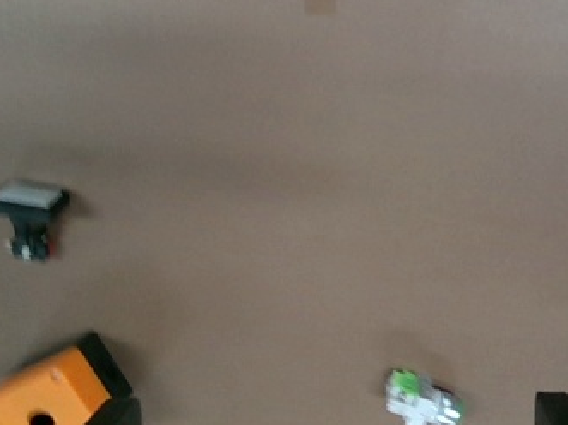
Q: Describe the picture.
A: A plain brownish surface seen from above holds a dark object with a grey top and a small white and green item, with an orange and black part in the lower left corner.
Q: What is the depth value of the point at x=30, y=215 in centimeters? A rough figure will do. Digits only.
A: 55
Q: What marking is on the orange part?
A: a dark round hole
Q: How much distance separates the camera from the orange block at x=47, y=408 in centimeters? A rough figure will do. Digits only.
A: 56
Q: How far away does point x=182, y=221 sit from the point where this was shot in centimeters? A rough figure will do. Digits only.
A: 57
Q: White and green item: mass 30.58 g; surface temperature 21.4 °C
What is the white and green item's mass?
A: 30.58 g
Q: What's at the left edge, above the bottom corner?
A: a dark object with a flat grey top
